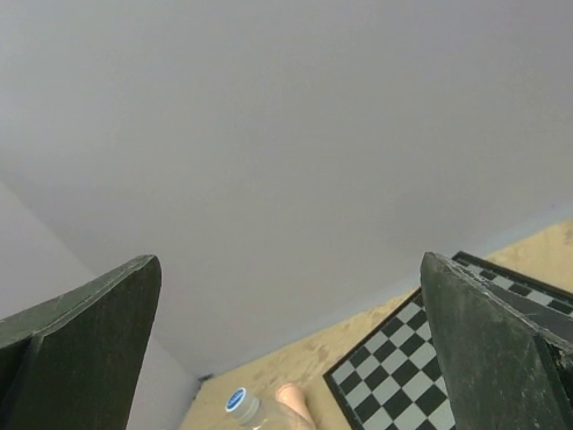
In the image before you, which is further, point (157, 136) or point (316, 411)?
point (157, 136)

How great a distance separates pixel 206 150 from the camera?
0.850 m

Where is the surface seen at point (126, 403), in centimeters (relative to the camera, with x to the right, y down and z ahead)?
(-4.3, 5.1, 12.3)

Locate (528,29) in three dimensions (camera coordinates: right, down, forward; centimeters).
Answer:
(33.3, -25.5, 61.7)

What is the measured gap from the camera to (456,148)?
28.34 inches

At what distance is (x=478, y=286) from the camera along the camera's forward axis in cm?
10.9

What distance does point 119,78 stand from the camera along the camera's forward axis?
83.2 centimetres

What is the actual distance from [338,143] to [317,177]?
7.5 centimetres

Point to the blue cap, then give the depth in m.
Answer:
[241,400], 0.473 m

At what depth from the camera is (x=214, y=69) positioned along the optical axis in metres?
0.772

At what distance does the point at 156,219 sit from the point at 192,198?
11.0 cm

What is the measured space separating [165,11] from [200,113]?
17.6cm

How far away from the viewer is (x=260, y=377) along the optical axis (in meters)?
0.948

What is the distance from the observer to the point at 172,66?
0.791m

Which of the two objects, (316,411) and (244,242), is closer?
(316,411)

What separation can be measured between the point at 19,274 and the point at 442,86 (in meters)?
0.910

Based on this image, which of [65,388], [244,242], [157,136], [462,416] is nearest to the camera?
[65,388]

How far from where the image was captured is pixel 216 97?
79.4cm
